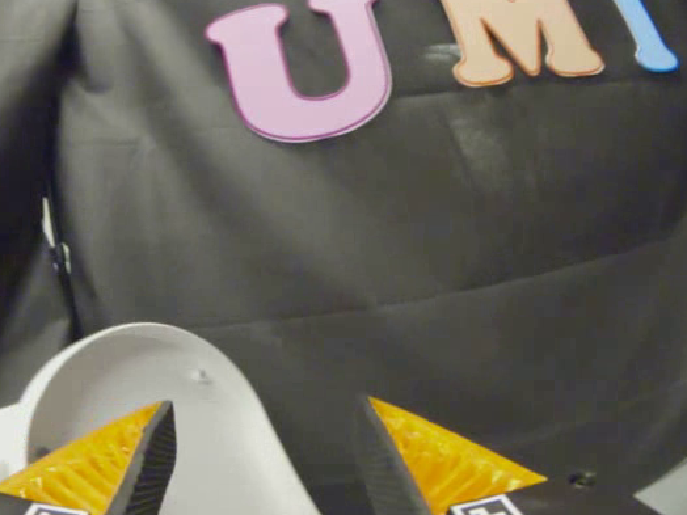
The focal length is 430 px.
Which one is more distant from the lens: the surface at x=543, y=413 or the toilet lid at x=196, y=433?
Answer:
It's the surface at x=543, y=413.
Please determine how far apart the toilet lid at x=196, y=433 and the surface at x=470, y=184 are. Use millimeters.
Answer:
They're about 553 mm apart.
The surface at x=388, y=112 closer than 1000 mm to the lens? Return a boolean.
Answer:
True
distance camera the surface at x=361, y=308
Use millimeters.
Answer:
Depth: 660 mm.
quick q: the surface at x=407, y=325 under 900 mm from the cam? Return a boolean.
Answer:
True
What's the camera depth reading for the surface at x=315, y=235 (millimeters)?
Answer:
Maybe 654 mm.
